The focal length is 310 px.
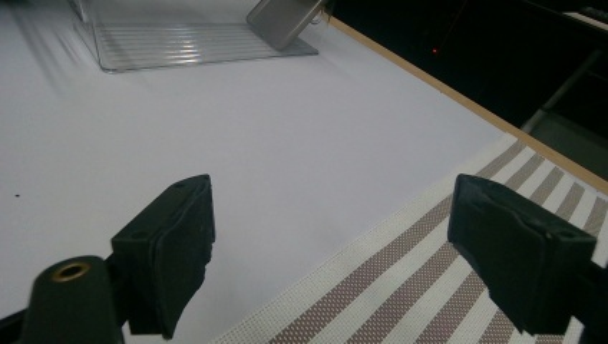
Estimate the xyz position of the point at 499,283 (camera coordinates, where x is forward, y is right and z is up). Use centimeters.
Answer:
(7.6, 4.8, -2.7)

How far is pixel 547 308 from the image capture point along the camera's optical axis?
0.065 metres

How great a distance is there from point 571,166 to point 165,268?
491 millimetres

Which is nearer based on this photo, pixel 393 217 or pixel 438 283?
pixel 438 283

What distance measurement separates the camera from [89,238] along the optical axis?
153mm

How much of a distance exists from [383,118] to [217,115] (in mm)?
167

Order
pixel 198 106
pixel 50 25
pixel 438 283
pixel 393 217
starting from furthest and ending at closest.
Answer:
pixel 50 25 > pixel 198 106 > pixel 393 217 > pixel 438 283

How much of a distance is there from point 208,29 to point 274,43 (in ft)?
0.258

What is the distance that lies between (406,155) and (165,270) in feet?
0.818

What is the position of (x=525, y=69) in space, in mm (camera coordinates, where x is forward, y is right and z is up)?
(1347, 968, 446)

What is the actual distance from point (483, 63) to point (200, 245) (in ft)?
5.753

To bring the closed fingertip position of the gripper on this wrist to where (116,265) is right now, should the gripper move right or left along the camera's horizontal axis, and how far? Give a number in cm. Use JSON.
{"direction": "left", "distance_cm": 4.7}

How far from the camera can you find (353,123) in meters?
0.296

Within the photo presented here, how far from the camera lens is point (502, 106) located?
4.769 feet

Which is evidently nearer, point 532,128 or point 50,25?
point 50,25

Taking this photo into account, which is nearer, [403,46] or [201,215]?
[201,215]

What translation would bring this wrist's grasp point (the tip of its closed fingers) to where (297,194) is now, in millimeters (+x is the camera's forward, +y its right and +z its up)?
(99, -13, -9)

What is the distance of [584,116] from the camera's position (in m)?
1.320

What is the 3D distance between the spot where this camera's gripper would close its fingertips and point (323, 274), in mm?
77

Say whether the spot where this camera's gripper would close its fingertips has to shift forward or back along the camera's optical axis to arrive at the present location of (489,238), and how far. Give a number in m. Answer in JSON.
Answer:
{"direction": "back", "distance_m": 0.033}

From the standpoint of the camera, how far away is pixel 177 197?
0.263ft

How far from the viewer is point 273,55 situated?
1.185ft

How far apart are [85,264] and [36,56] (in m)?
0.275

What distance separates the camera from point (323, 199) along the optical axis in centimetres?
21.4

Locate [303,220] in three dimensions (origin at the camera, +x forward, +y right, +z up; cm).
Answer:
(19.6, 0.0, -3.0)

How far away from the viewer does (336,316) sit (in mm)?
156

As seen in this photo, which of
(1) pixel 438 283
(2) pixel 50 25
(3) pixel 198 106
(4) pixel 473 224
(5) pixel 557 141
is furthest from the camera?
(5) pixel 557 141
